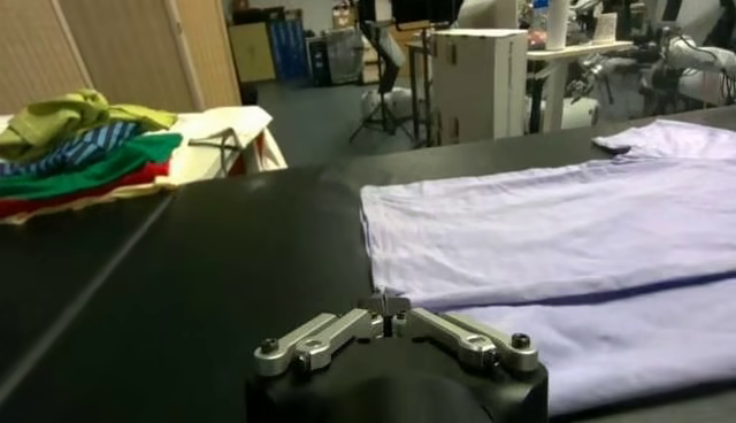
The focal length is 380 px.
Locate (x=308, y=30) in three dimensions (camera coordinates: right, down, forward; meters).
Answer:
(-1.028, -3.134, 6.490)

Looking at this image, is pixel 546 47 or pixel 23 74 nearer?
pixel 546 47

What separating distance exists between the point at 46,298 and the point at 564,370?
42.8cm

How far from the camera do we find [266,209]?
45.2 cm

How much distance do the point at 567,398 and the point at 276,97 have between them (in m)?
5.73

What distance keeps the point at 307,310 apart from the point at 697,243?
321 millimetres

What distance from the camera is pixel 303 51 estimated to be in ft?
22.34

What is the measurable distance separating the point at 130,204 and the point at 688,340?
23.87 inches

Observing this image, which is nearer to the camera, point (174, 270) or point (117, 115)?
point (174, 270)

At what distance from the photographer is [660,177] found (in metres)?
0.41

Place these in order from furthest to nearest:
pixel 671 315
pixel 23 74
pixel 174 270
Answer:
pixel 23 74, pixel 174 270, pixel 671 315

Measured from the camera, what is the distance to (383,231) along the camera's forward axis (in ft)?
1.23

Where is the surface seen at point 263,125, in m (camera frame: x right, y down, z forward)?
(-0.276, -0.228, 0.998)

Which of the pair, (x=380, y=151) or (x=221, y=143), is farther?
(x=380, y=151)

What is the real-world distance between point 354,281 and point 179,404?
148 mm

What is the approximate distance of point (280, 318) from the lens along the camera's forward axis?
28.6 centimetres

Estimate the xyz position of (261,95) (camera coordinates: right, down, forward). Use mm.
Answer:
(-1611, -1754, 5689)

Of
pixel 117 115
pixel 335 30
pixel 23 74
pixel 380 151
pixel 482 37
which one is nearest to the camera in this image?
pixel 117 115

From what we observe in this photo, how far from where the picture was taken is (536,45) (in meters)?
1.37

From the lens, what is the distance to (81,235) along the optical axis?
451 mm

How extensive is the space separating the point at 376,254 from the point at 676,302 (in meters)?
0.22

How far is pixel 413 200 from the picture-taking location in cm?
42.5

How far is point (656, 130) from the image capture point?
0.53 meters
